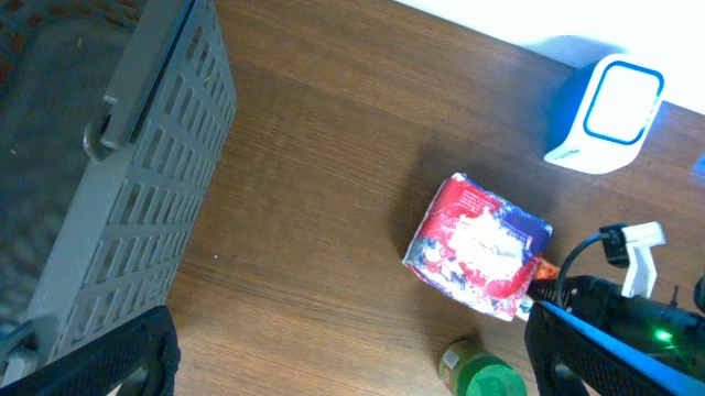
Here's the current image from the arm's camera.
1. Gripper-to-grey basket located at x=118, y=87 alignment offset, please. Give it in cm.
11.1 cm left, 4.6 cm up
